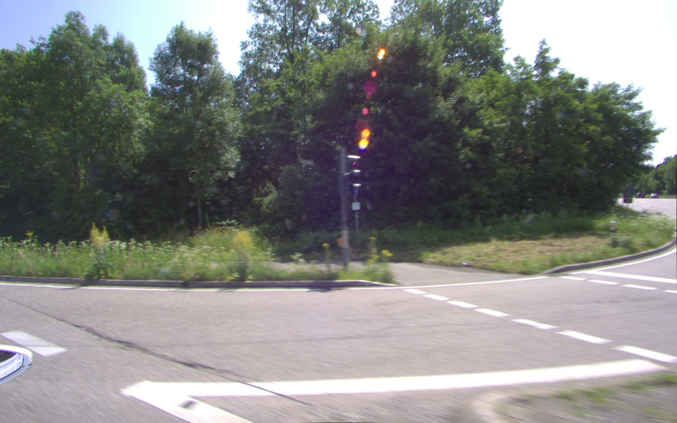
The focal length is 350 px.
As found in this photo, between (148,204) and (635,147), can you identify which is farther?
(635,147)

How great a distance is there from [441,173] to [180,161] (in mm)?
12598

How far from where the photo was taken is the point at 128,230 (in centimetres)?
1774

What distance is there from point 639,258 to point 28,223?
3051 centimetres

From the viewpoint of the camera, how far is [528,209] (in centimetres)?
2067

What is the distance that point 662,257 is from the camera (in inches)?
452

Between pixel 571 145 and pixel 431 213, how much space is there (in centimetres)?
1202

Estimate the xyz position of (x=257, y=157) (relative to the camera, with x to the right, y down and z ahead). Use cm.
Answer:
(-640, -460, 2723)

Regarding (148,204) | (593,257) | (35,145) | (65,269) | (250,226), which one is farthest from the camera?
(35,145)

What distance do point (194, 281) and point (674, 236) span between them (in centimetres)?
2226

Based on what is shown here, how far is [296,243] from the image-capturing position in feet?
48.5

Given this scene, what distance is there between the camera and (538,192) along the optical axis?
2212 centimetres

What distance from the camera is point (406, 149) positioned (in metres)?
16.5

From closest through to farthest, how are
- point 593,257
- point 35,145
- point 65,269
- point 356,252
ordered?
point 65,269
point 593,257
point 356,252
point 35,145

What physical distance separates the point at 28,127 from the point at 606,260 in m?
30.2

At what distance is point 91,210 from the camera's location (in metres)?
17.8

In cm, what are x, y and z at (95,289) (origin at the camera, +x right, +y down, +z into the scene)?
(-559, 158, 793)

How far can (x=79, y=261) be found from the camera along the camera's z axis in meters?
9.14

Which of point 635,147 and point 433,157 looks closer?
point 433,157

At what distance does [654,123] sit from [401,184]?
18408 mm

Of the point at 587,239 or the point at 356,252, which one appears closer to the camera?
the point at 356,252

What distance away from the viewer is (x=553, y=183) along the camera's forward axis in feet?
76.9

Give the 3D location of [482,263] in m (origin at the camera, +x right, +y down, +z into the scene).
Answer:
(4.53, 1.37, 10.90)
